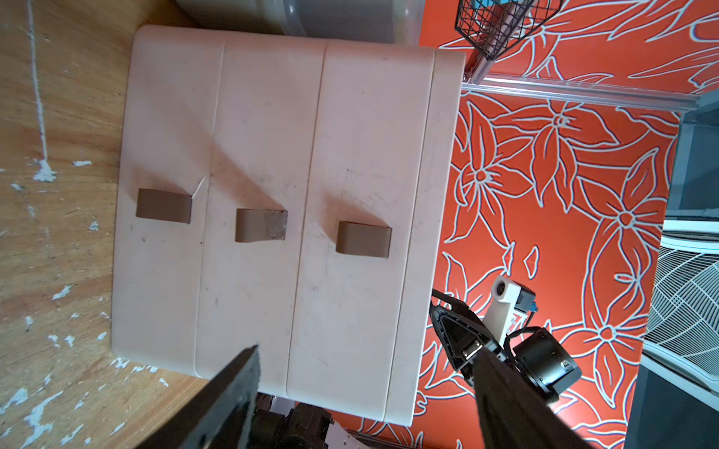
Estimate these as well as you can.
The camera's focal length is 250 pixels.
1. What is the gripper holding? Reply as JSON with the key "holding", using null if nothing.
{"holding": null}
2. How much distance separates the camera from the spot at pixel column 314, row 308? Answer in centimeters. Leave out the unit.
18.4
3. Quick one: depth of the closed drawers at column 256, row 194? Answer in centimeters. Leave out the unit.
18.3
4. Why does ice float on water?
Ice is less dense than liquid water because water expands as it freezes.
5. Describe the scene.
A pale pink unit with three panels, each with a brown block-like handle, sits by a worn wooden surface. Behind it is a red-orange backdrop with white flower outlines, along with some black and white equipment and a wire mesh container. Dark, blurry gripper fingers show at the bottom edge.
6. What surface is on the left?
Worn, scratched wood
